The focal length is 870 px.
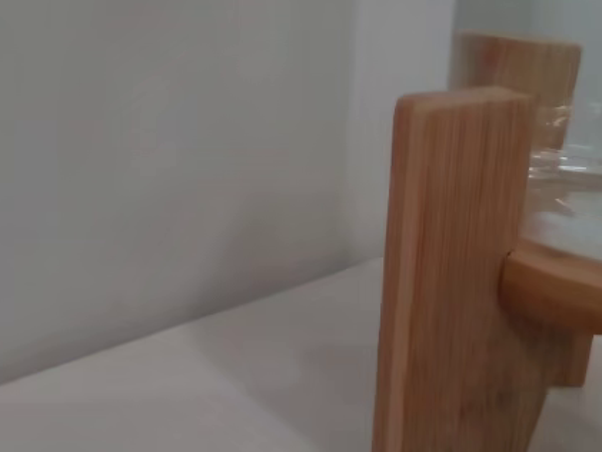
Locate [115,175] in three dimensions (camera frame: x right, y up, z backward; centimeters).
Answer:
(-7.9, 2.2, -36.6)

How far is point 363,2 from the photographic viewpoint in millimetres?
434

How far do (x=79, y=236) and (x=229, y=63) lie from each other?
0.102 meters

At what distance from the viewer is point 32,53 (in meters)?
0.325

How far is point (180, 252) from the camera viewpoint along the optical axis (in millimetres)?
404

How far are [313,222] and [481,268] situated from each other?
24.3 cm

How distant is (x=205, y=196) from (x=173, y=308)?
0.055 m

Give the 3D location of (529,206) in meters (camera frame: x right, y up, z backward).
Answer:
(0.063, 0.005, -0.243)

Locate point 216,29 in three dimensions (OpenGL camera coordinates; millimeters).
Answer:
(-37, 86, -378)

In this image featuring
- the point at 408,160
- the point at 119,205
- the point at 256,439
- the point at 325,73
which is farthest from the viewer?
the point at 325,73

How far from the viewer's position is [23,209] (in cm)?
34.3

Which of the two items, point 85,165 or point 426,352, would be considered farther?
point 85,165

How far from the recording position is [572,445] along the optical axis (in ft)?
1.087

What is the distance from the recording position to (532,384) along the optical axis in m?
0.243

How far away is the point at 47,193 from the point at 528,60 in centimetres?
20.3

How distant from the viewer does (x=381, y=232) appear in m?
0.501

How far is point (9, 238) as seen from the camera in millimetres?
343

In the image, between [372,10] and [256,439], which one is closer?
[256,439]

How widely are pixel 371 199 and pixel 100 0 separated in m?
0.204

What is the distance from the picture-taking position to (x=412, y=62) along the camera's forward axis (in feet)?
1.554

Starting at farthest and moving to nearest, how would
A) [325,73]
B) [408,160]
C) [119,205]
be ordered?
[325,73], [119,205], [408,160]

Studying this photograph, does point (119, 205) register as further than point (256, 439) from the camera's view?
Yes

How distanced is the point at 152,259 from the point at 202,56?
94 mm
